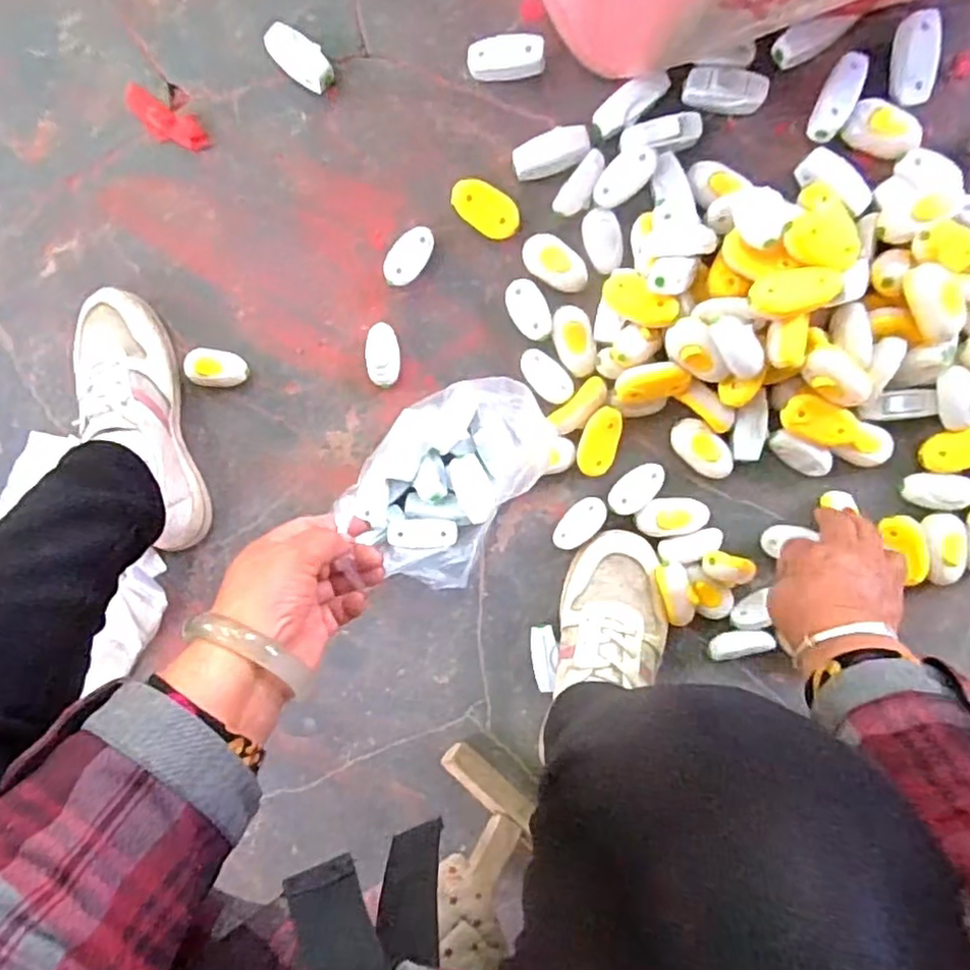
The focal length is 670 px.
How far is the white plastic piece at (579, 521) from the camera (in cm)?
60.2
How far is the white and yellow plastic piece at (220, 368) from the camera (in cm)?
62.6
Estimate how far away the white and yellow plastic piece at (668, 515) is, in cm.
57.8
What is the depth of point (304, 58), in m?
0.56
